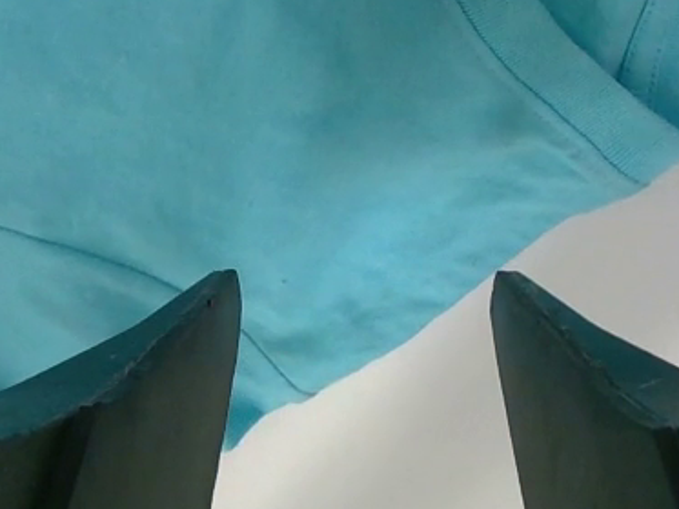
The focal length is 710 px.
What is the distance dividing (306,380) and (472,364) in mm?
56

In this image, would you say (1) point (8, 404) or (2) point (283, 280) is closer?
(1) point (8, 404)

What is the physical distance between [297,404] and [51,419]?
190 millimetres

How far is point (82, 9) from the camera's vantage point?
0.174m

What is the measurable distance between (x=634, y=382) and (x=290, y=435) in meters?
0.194

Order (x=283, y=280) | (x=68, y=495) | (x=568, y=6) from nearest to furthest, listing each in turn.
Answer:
(x=68, y=495), (x=568, y=6), (x=283, y=280)

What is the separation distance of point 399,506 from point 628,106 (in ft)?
0.603

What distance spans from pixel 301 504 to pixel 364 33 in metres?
0.193

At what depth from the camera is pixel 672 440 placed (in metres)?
0.068

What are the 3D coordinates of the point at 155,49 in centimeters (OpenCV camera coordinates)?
(-4.7, -5.2, 17.9)

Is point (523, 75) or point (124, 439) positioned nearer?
point (124, 439)

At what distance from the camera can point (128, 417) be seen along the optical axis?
0.283ft

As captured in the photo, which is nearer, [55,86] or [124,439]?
[124,439]

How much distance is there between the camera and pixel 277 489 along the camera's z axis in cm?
28.3

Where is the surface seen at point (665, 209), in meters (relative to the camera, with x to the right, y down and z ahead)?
(0.097, -0.013, 0.206)

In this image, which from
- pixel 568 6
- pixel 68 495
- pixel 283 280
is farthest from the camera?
pixel 283 280

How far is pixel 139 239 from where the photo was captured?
0.684 ft

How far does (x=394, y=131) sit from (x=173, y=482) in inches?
4.16

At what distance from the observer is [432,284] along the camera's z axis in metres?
0.219

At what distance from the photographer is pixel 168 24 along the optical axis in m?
0.176

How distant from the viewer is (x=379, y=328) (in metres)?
0.230

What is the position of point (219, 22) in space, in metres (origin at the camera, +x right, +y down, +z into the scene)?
(-0.030, -0.058, 0.174)

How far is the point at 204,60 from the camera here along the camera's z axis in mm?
180
